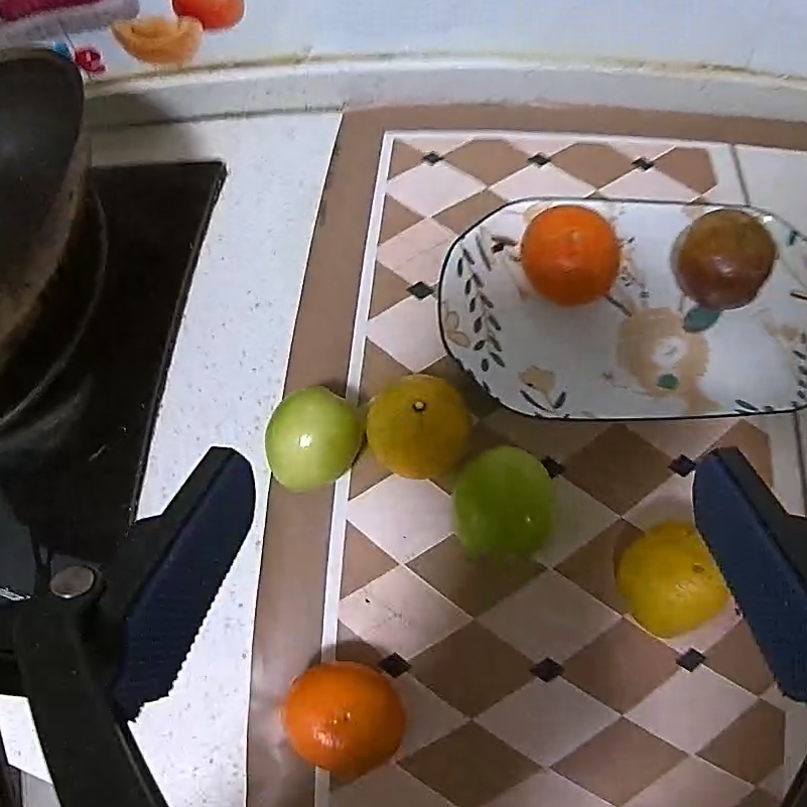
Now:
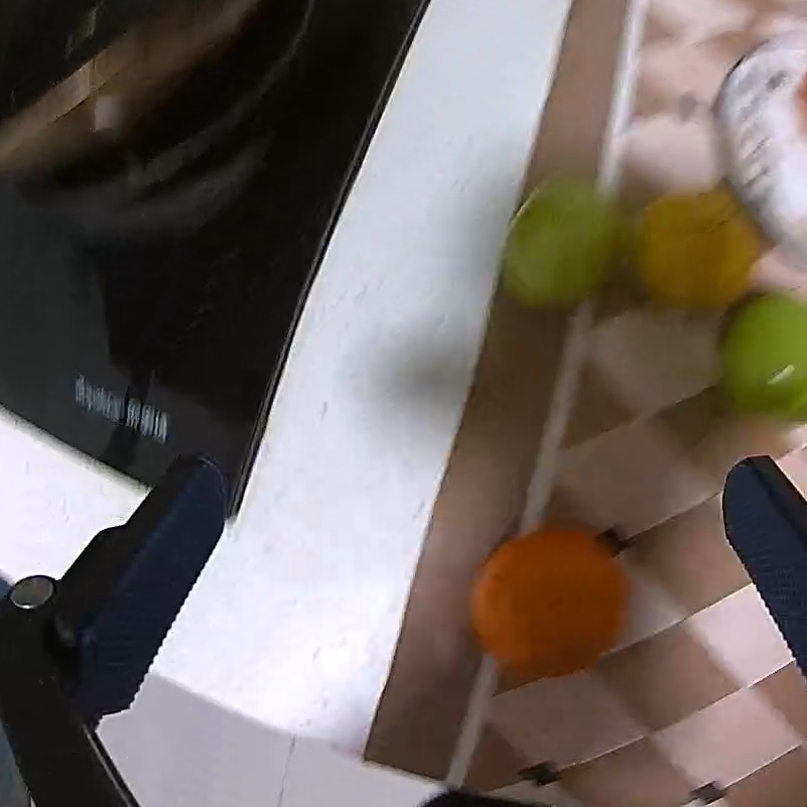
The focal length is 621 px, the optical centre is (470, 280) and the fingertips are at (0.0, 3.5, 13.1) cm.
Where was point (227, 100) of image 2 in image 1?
[54, 353]
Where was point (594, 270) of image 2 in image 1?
[344, 455]
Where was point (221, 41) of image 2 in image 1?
[38, 301]
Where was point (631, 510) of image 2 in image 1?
[404, 639]
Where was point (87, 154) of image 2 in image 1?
out of view
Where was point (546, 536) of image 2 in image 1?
[336, 667]
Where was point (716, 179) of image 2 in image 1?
[445, 353]
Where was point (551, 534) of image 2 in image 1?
[340, 665]
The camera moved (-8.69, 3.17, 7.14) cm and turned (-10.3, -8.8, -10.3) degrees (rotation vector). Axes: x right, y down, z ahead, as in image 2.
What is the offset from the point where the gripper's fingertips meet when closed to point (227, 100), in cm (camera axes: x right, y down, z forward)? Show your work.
Same point in image 1: (54, 353)
Lens distortion: too large to triangulate
Estimated depth ~ 27.6 cm
Right of the camera ~ -11.8 cm
Down from the camera ~ -8.8 cm
From the fingertips = (right, down, depth) - fingertips = (-11.8, -8.8, 27.6) - (0.0, 3.5, 13.1) = (-11.8, -12.3, 14.5) cm
If I closed now, would that point be between the fingertips? no
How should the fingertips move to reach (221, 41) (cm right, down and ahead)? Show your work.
Same point in image 1: (38, 301)
Lens distortion: too large to triangulate
Estimated depth ~ 23.8 cm
Right of the camera ~ -10.8 cm
Down from the camera ~ -10.3 cm
From the fingertips = (right, down, depth) - fingertips = (-10.8, -10.3, 23.8) - (0.0, 3.5, 13.1) = (-10.8, -13.8, 10.7) cm
If I closed now, would that point be between the fingertips? no
